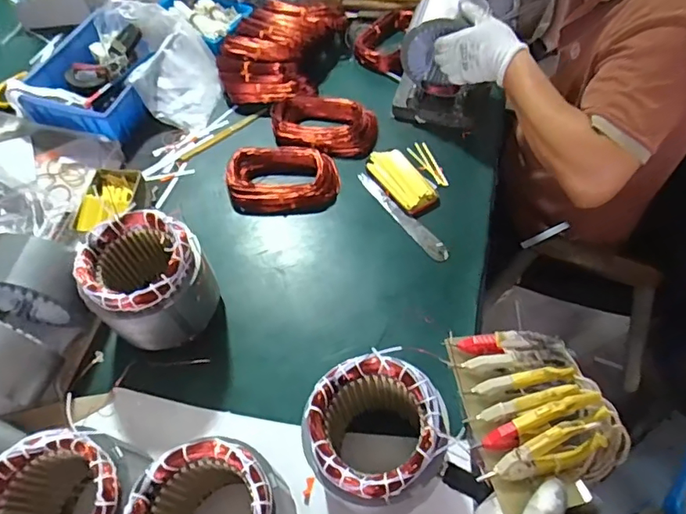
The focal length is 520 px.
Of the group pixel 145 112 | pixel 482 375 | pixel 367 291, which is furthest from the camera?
pixel 145 112

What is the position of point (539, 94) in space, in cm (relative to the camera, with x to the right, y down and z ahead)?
(30.7, -25.3, 79.3)

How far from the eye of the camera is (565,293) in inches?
47.22

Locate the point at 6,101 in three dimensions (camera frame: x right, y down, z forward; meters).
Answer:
(-0.670, -0.310, 1.057)

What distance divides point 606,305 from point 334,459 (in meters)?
0.91

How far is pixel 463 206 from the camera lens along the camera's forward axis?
89.9 cm

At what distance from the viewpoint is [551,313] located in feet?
5.40

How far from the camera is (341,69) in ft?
3.79

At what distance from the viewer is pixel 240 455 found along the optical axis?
1.751ft

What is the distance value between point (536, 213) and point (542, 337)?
722mm

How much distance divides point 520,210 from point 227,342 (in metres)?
0.74

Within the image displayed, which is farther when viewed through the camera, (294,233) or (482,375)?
(294,233)

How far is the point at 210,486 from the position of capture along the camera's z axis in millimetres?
654

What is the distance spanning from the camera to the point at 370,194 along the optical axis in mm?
924

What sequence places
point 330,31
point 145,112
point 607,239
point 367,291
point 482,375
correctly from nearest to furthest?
point 482,375, point 367,291, point 145,112, point 330,31, point 607,239

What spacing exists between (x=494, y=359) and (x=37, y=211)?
2.603ft

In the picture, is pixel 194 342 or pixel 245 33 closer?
pixel 194 342

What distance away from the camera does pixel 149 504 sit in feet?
1.74

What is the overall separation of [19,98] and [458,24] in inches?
32.59

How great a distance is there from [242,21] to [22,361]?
2.607 feet

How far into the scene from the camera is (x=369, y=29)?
3.862 ft

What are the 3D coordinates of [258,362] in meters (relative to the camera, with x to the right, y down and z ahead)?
(-0.122, 0.153, 0.759)
